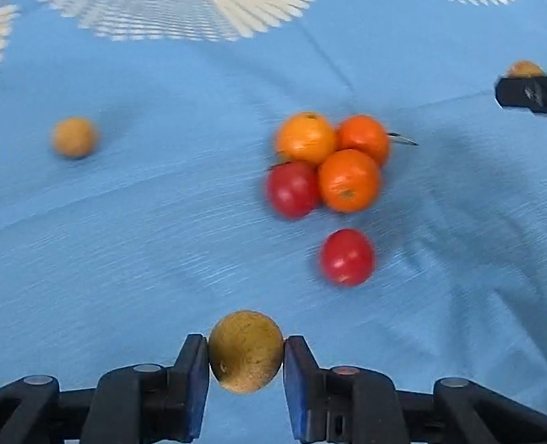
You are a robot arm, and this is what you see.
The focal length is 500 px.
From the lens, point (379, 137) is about 30.2 centimeters away.
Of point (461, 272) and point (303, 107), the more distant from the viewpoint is point (303, 107).
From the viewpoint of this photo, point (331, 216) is 29.5 centimeters away.
